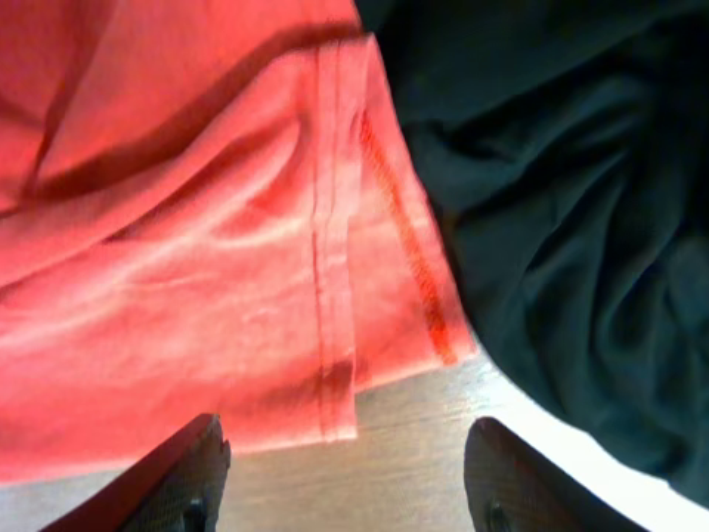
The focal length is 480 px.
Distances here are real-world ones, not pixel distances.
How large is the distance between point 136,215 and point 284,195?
0.176ft

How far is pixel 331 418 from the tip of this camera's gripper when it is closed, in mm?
121

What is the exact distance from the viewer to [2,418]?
0.225 meters

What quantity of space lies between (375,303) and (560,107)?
10.2 cm

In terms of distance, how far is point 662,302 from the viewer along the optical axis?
0.192 meters

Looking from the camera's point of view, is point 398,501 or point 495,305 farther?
point 398,501

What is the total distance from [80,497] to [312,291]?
17.6 cm

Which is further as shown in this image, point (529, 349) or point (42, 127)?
point (529, 349)

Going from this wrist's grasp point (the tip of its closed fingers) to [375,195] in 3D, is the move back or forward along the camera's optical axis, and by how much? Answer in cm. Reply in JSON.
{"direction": "forward", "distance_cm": 8.3}

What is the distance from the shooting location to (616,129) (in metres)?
0.163

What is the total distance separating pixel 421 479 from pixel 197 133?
0.632 ft

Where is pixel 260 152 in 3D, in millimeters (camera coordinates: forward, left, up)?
(160, 31, 38)

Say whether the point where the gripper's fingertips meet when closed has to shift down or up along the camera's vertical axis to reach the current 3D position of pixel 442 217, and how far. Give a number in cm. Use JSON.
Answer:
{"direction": "up", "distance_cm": 5.3}

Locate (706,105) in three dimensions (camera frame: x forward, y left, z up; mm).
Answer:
(142, -104, 47)

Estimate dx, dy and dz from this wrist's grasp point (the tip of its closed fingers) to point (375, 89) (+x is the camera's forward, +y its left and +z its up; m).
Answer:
(0.057, -0.009, 0.091)

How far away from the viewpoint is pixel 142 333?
0.677ft

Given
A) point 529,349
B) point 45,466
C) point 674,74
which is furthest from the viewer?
point 45,466

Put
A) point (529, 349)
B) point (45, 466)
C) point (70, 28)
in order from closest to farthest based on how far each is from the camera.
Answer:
point (70, 28) → point (529, 349) → point (45, 466)

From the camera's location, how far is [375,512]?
24.8 cm

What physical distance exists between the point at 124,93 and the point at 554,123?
5.74 inches

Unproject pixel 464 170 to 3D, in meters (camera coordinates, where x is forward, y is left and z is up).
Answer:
(0.164, -0.037, 0.032)

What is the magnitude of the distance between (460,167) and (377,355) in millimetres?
90

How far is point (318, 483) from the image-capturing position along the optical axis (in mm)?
243

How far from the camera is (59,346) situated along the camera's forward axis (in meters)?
0.207

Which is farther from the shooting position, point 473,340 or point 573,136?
point 473,340

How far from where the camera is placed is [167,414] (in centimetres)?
22.6

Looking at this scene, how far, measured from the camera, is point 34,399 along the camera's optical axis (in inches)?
8.72
